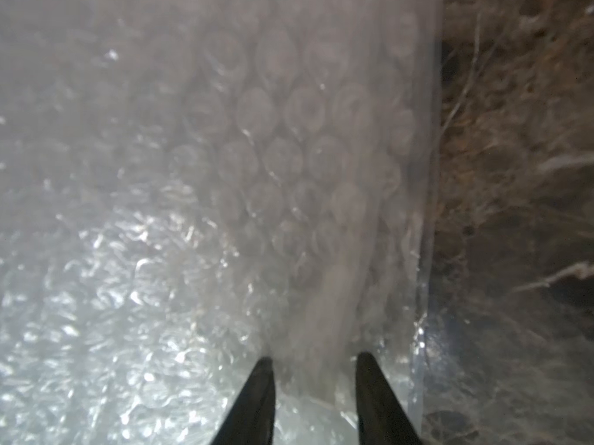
How much reach is still needed along the approach axis to get level with the bubble wrap sheet at x=173, y=228, in m?
Answer:
Along where the gripper points, the separation between its tips and the bubble wrap sheet at x=173, y=228 is 0.014 m.
How far above or below the gripper's pointing line is the bubble wrap sheet at x=173, y=228 in the wrist camera image, in m?
Answer:
The up/down offset of the bubble wrap sheet at x=173, y=228 from the tool axis, in the gripper's frame, is 0.041 m up.
How far left or right should I steer the arm to line up with the bubble wrap sheet at x=173, y=228, in m?
Answer:
With respect to the gripper tips, the lateral displacement of the bubble wrap sheet at x=173, y=228 is 0.044 m to the left.
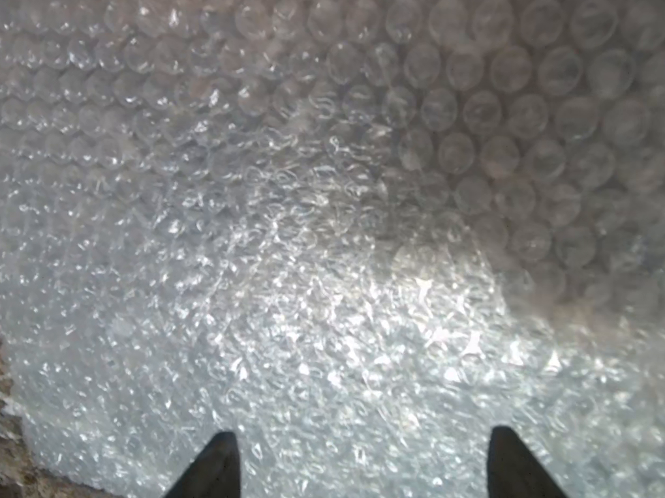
How much reach is still needed along the approach axis to get level with the bubble wrap at x=445, y=125, in m?
Answer:
Along where the gripper points, the separation between its tips and the bubble wrap at x=445, y=125 is 0.049 m.
How far above or below the gripper's pointing line is the bubble wrap at x=445, y=125 in the wrist camera image, in m?
Answer:
The up/down offset of the bubble wrap at x=445, y=125 from the tool axis, in the gripper's frame, is 0.053 m up.
How far left or right should I steer the arm to line up with the bubble wrap at x=445, y=125, in m?
Answer:
With respect to the gripper tips, the lateral displacement of the bubble wrap at x=445, y=125 is 0.021 m to the right.
